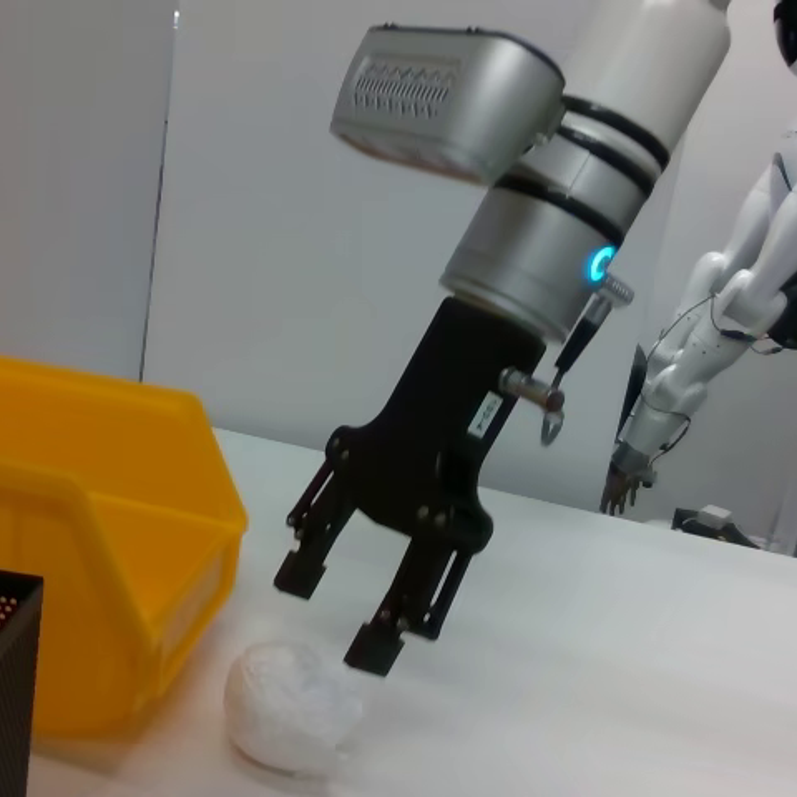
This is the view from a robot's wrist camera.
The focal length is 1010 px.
what is distance of the ball to the camera
Use a full sentence.
The camera sees the ball at a depth of 42.0 centimetres.
Test: the ball width greater than 9 centimetres? (yes/no)
No
